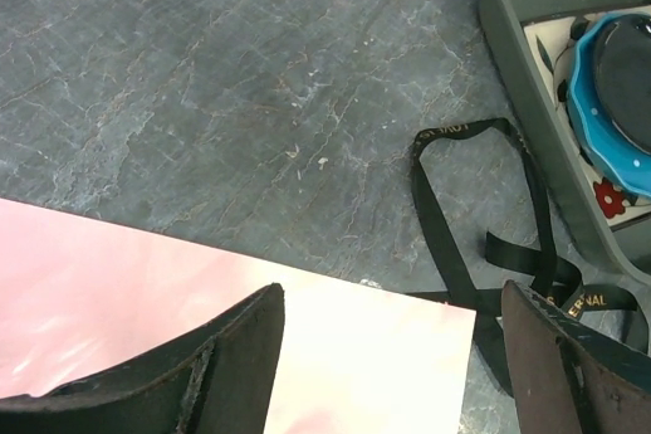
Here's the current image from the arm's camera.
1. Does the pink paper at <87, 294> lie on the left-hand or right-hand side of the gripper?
left
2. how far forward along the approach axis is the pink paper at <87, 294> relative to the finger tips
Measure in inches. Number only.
3.8
